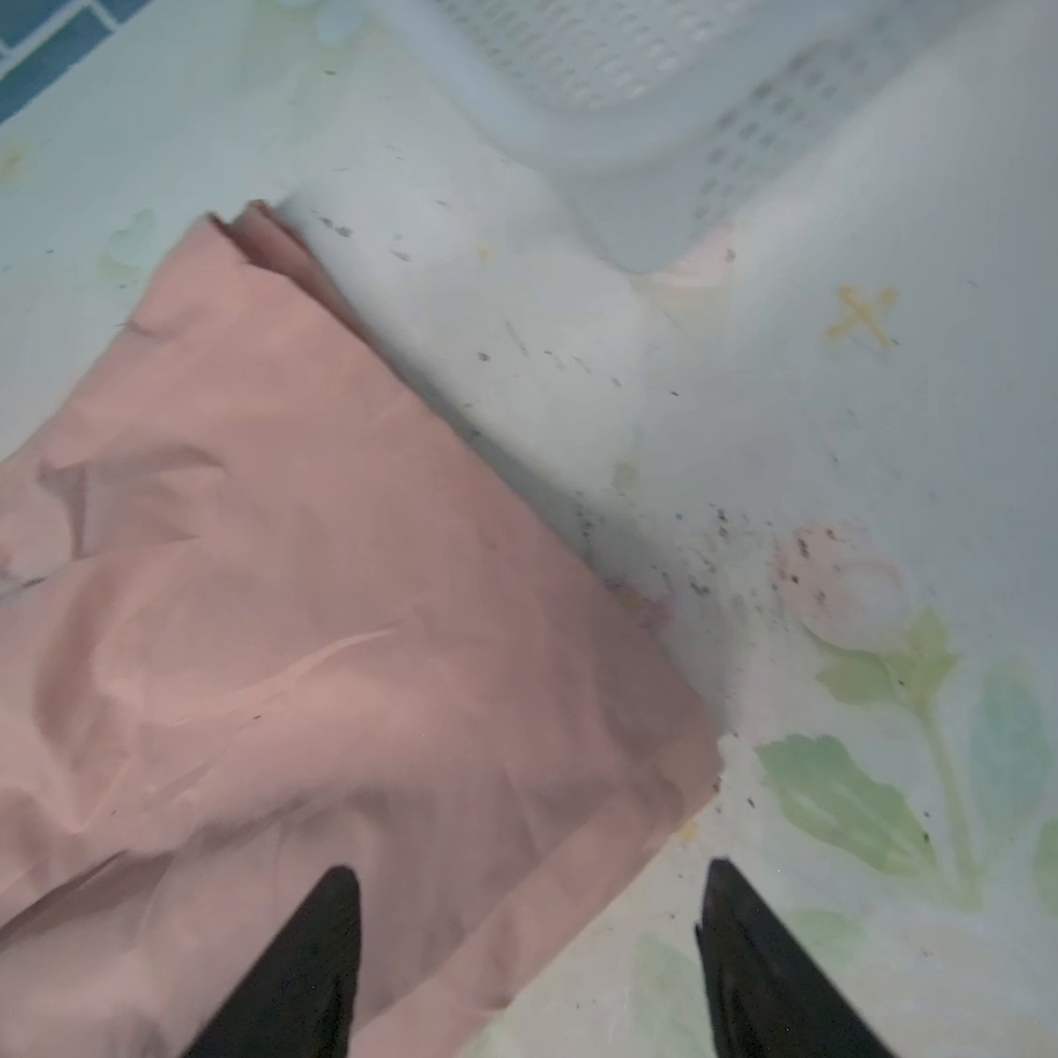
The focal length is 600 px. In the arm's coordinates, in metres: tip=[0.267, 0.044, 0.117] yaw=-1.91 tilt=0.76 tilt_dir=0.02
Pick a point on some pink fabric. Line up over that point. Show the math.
Pink fabric: at (243, 651)
Going straight down, the gripper lands at: (621, 789)
Gap right in the image ≈ -0.140 m
Gap up in the image ≈ 0.045 m
Image right, in the arm's axes = (cos(yaw), sin(yaw)) = (cos(-1.91), sin(-1.91)) = (-0.333, -0.943)
Image up, in the arm's axes = (-sin(yaw), cos(yaw)) = (0.943, -0.333)
Move = gap right · image right + gap up · image up = -0.140 · (-0.333, -0.943) + 0.045 · (0.943, -0.333) = (0.089, 0.117) m
Goal = tip + move = (0.267, 0.044) + (0.089, 0.117) = (0.356, 0.161) m
Distance to move = √(0.089² + 0.117²) = 0.147 m
Lined up before the move (within 0.02 m)? 0.147 ≥ 0.02, so no
